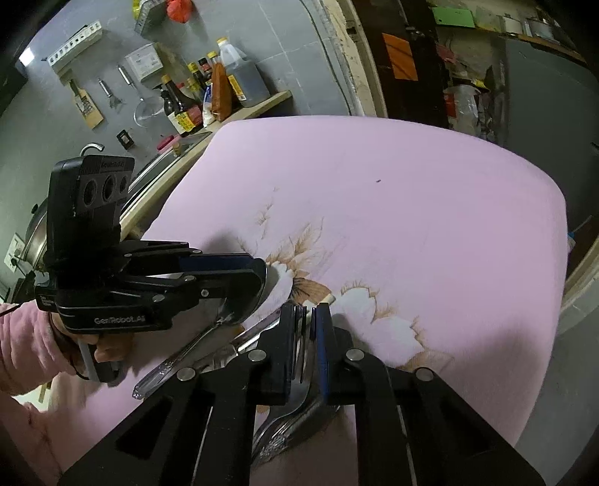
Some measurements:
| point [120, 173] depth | 12.9 cm. |
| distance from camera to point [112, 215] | 12.9 cm. |
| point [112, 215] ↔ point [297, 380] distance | 17.3 cm. |
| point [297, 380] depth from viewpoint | 11.1 cm. |
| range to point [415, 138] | 17.4 cm. |
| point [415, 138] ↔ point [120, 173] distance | 25.2 cm. |
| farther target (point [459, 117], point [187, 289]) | Point [459, 117]. |
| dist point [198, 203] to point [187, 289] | 19.6 cm. |
